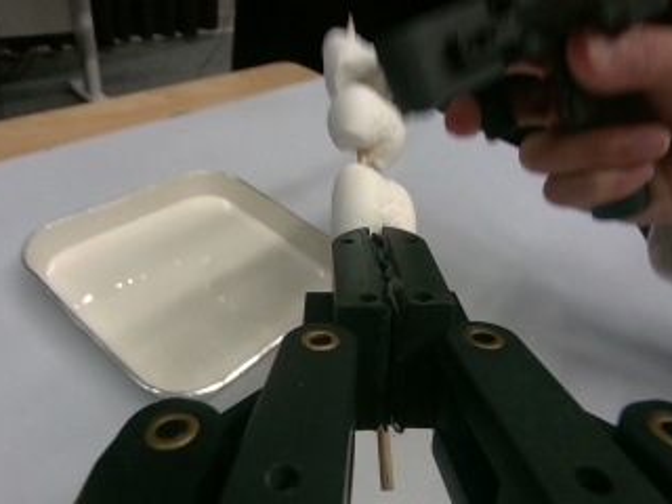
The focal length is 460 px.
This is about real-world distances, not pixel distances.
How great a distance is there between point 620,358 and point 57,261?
1.177 ft

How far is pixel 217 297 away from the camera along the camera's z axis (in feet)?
0.886

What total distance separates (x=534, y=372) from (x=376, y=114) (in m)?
0.117

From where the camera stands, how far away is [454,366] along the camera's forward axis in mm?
69

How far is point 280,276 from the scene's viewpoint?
0.293 m

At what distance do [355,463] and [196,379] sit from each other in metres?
0.088

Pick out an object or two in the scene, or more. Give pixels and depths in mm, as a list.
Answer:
- shallow white tray (85,246): 278 mm

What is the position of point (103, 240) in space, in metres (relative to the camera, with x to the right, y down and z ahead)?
(-0.147, -0.007, 0.286)

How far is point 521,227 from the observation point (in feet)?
1.310

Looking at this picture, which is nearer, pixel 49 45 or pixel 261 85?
pixel 261 85

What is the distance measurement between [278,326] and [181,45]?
239.4 centimetres

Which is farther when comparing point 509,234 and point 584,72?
point 509,234

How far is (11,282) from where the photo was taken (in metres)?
0.250

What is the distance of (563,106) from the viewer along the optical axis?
0.566ft

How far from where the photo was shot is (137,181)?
0.342m

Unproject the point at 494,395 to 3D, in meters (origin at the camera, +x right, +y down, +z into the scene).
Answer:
(0.021, 0.019, 0.059)

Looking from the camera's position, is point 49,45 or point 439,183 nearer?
point 439,183

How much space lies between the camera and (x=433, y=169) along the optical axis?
45.0 centimetres
